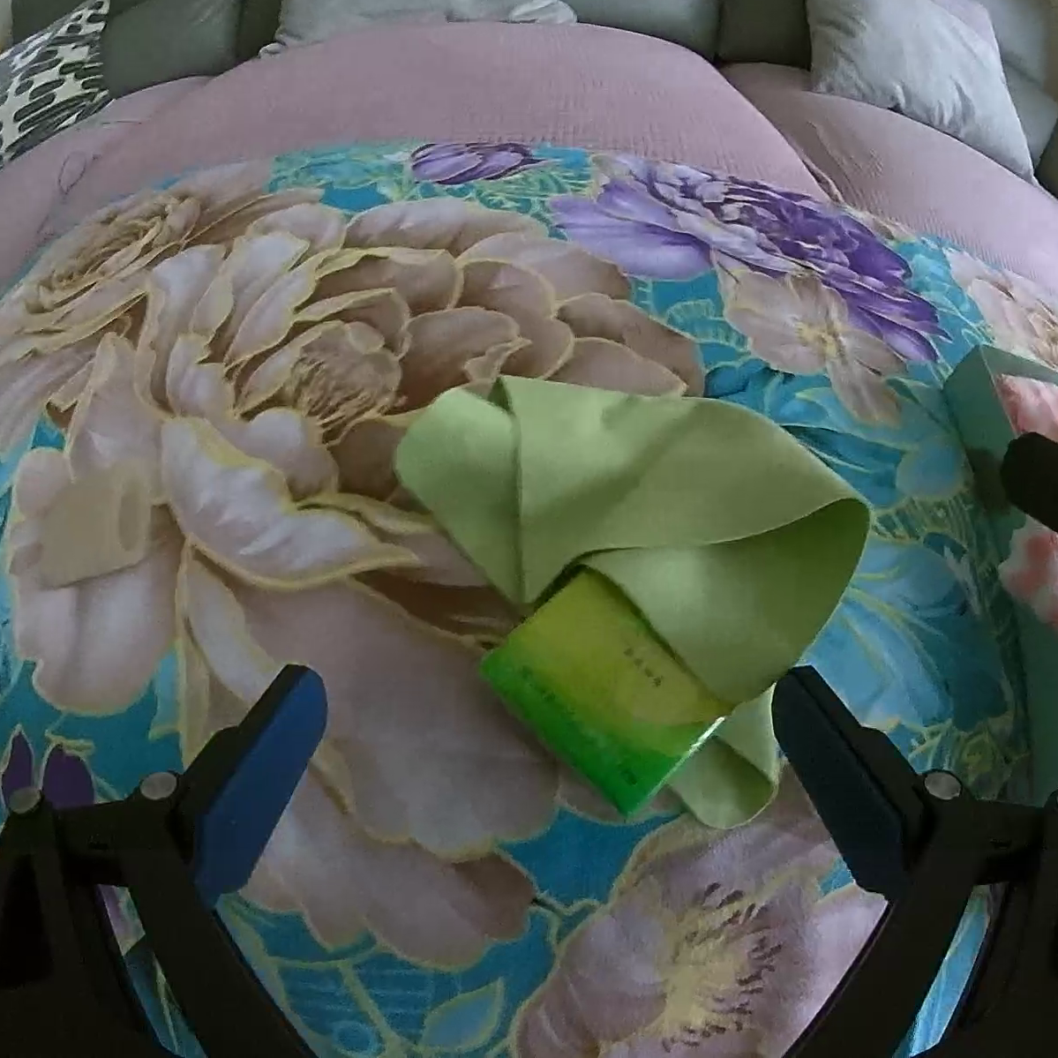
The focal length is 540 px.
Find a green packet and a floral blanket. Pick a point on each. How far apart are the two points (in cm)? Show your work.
Green packet: pixel (602, 706), depth ~ 10.5 cm
Floral blanket: pixel (213, 371), depth ~ 16.4 cm
Offset in the image plane ~ 16.0 cm
Depth offset = 16.4 - 10.5 = 5.9 cm
Distance = sqrt(offset in the image plane**2 + depth offset**2) = sqrt(16.0**2 + 5.9**2) = 17.1 cm
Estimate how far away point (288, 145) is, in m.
0.278
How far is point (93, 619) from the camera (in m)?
0.123
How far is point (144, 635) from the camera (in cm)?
12.4
